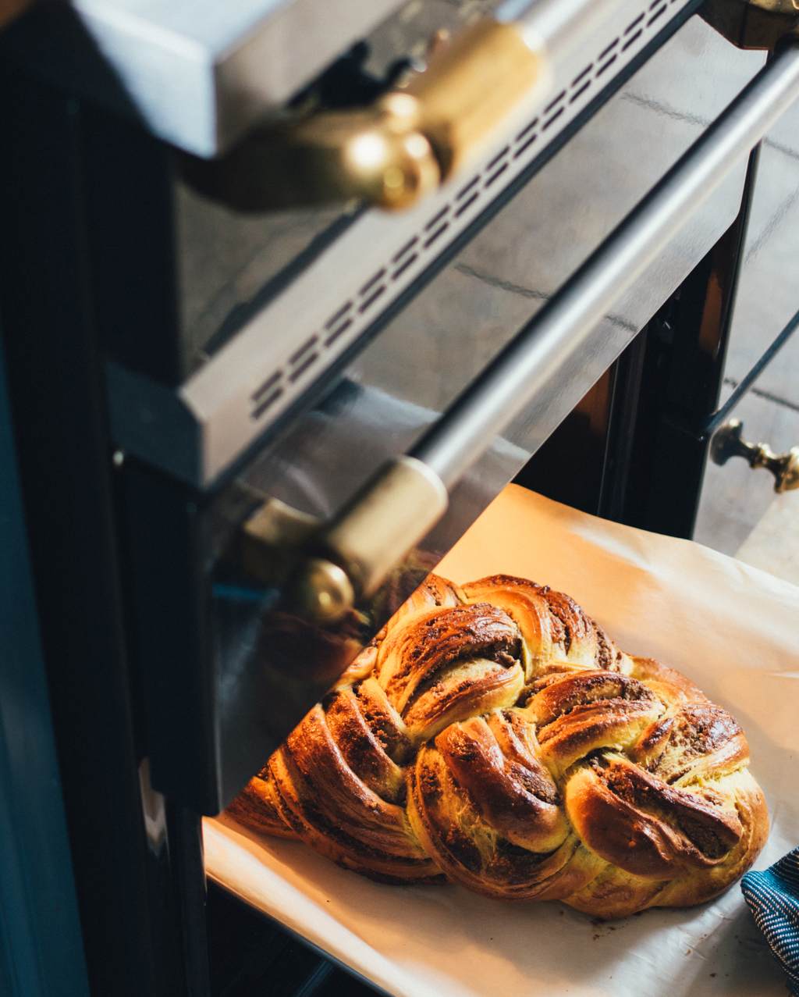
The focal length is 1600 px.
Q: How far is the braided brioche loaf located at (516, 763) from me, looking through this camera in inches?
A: The camera is 33.3 in from the braided brioche loaf located at (516, 763).
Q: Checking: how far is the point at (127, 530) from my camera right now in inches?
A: Depth: 20.9 in.
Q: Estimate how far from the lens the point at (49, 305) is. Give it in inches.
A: Somewhere near 19.2 in.
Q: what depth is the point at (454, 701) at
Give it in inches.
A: About 33.6 in.
